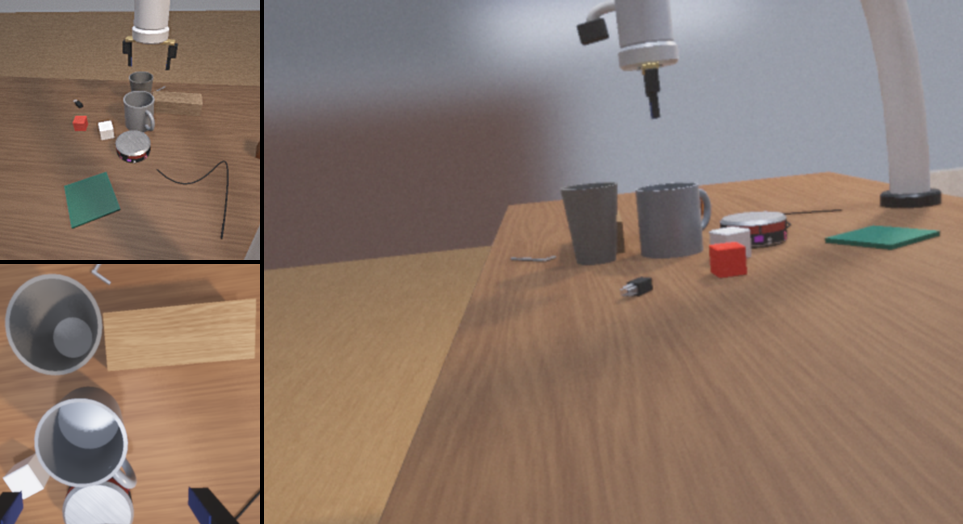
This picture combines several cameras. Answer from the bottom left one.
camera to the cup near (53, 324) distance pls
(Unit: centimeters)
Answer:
24.1
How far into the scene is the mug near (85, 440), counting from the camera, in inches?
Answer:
10.8
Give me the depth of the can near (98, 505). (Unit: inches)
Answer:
10.0
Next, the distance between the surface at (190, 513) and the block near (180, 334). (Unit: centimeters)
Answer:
23.3
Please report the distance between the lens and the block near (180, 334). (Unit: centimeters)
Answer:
22.7
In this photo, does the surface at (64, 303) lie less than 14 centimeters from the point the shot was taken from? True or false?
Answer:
false
